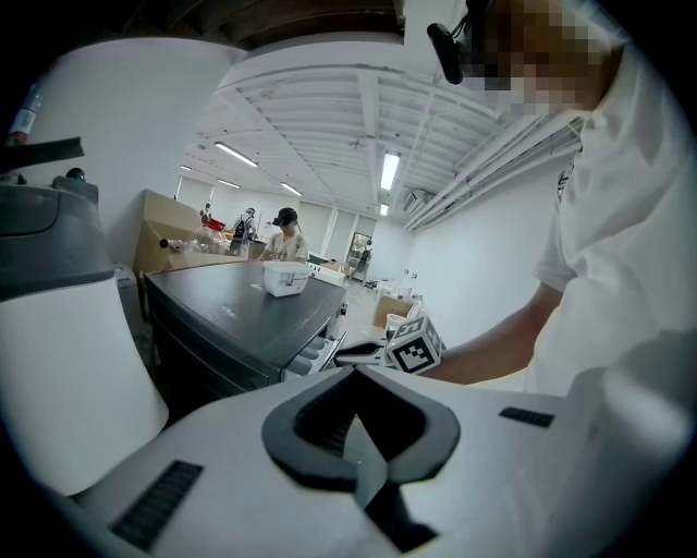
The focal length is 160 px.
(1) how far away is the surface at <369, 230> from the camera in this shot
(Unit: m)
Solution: 4.586 metres
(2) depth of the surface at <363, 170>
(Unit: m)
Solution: 2.949 metres
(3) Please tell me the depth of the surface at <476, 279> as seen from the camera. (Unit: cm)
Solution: 158.3 centimetres
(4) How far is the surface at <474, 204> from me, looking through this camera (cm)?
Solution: 191.9 centimetres
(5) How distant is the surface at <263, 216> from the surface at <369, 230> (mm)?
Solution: 3298 millimetres
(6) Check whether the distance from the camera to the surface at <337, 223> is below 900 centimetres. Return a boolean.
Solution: true
